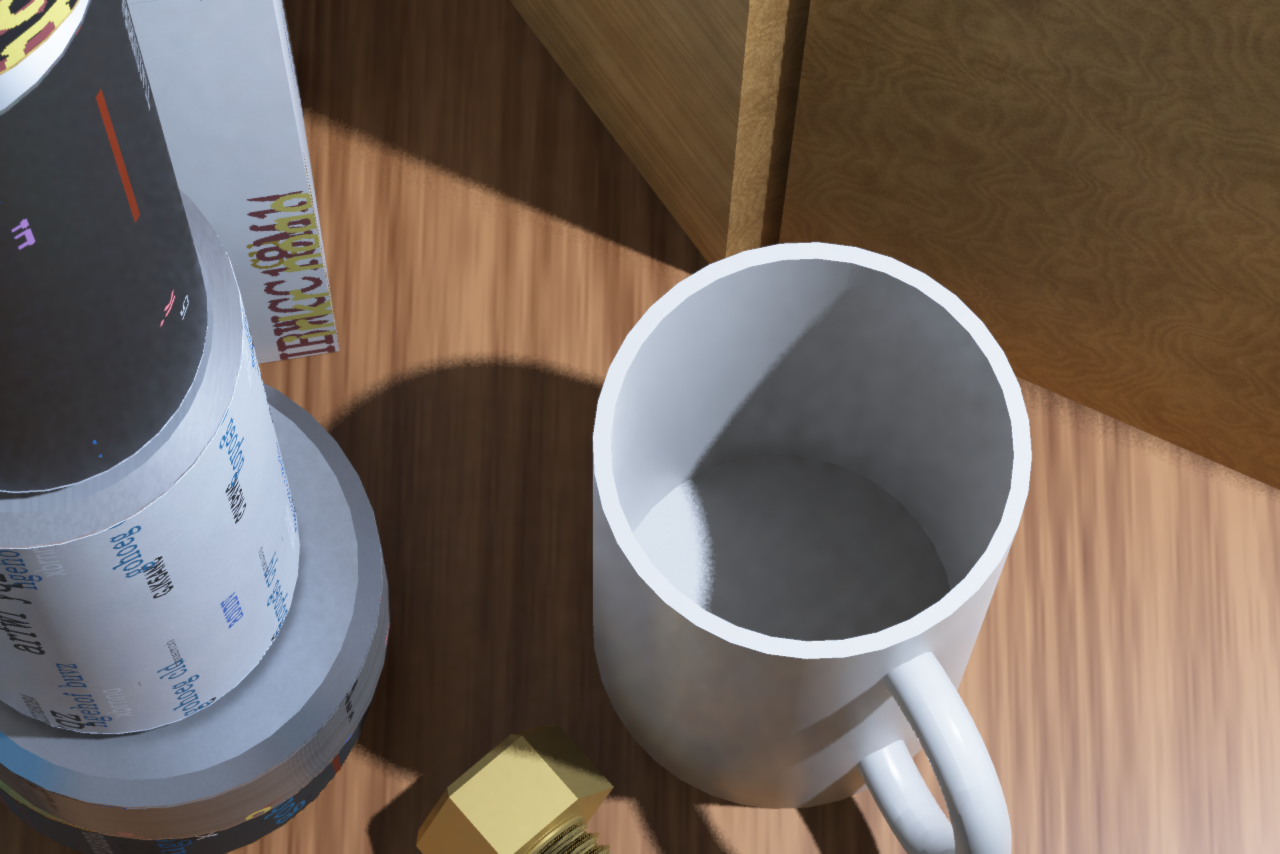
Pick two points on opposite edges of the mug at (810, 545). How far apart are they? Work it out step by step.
Physical size ~ 7.3 cm
Endpoints: (593, 534), (1006, 555)
Apparent size = sqrt((1006 - 593)**2 + (555 - 534)**2) = 414 px
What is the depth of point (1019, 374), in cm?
75.2
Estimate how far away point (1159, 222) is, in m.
0.66
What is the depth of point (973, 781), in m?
0.63
